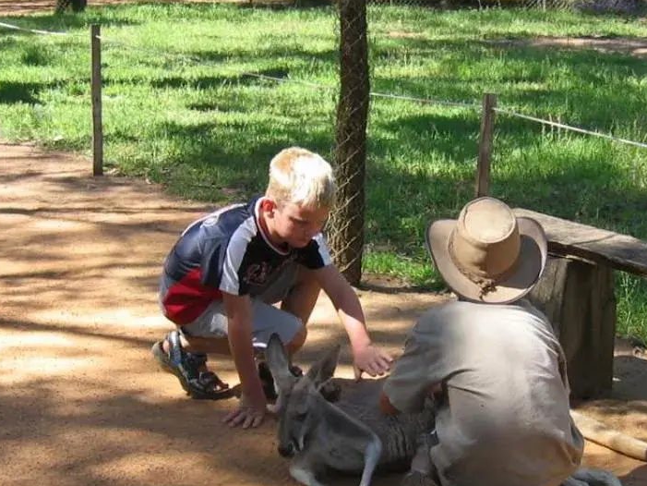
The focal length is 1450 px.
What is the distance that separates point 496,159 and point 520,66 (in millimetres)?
5699

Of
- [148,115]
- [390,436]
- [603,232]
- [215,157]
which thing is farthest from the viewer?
[148,115]

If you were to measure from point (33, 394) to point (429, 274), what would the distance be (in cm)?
253

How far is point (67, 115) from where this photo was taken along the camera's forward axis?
12682 mm

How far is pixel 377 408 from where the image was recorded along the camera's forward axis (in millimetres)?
5177

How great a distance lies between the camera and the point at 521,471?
4.36 metres

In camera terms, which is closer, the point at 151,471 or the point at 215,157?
the point at 151,471

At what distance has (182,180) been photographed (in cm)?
997

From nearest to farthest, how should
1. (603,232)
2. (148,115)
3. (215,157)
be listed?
1. (603,232)
2. (215,157)
3. (148,115)

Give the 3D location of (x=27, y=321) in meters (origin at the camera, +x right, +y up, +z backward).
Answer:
(-1.38, -0.37, -6.89)

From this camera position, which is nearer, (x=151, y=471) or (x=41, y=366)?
(x=151, y=471)

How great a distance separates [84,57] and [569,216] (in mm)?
9710

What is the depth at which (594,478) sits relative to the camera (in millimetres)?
4753

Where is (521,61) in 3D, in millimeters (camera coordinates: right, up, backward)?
(2251, 2057, -16413)

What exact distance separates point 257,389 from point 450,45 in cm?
1373

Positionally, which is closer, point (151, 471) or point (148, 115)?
point (151, 471)

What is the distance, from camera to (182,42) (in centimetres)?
1868

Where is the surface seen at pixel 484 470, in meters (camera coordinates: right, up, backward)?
(0.49, -0.69, -4.37)

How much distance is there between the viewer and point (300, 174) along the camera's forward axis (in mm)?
5008

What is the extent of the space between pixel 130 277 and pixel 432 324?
11.0 ft

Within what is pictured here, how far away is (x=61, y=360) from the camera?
632 centimetres

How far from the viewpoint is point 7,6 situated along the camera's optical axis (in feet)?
85.3

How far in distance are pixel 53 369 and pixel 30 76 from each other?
9.71 m
